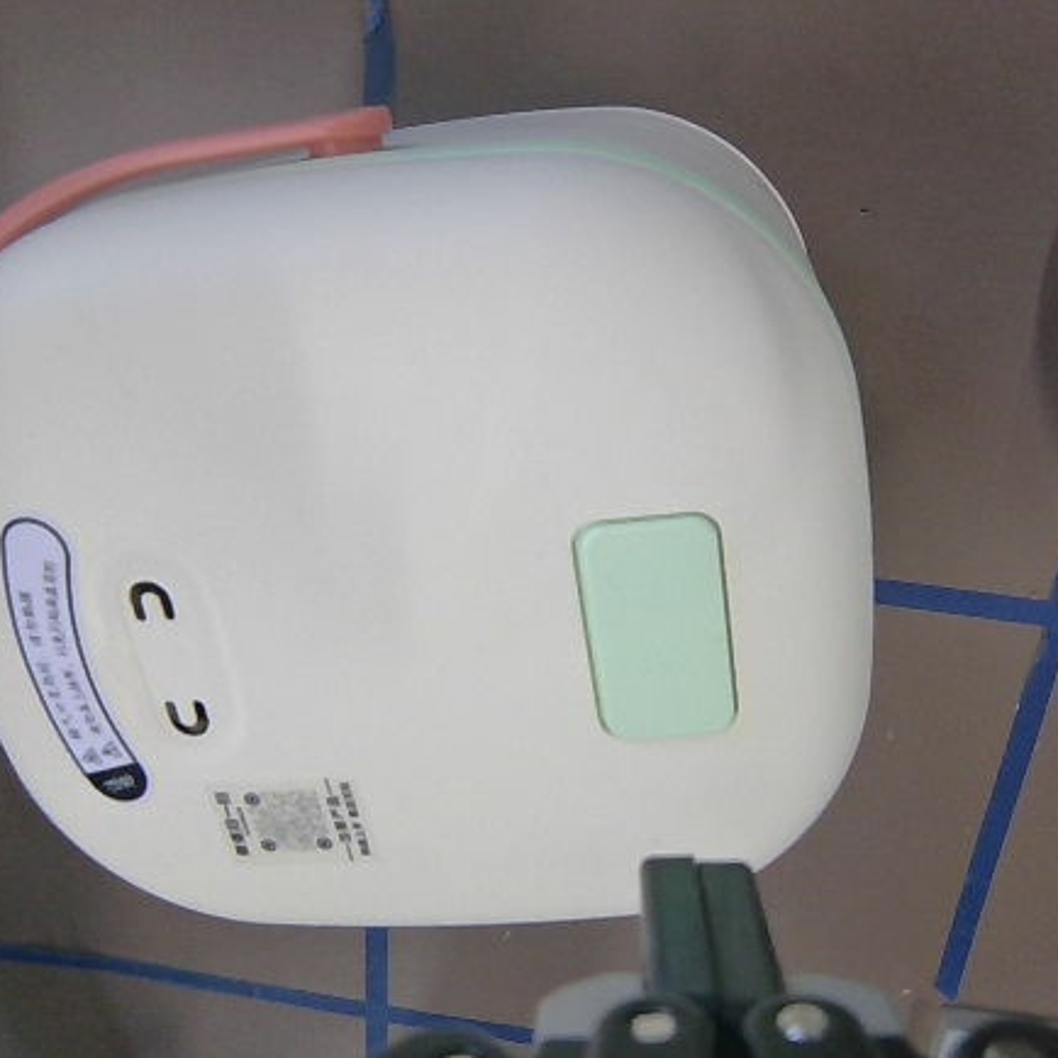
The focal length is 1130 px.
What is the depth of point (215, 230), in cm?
19.2
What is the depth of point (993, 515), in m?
0.380
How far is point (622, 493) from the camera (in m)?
0.191
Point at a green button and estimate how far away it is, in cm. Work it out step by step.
Pixel: (647, 571)
Edge pixels: (587, 634), (727, 620)
Size in pixels = sqrt((727 - 587)**2 + (634 - 620)**2) = 141 px
Actual size ~ 2.5 cm
Depth = focal length * actual size / size in pixels = 1130 * 2.5 / 141 = 20.0 cm
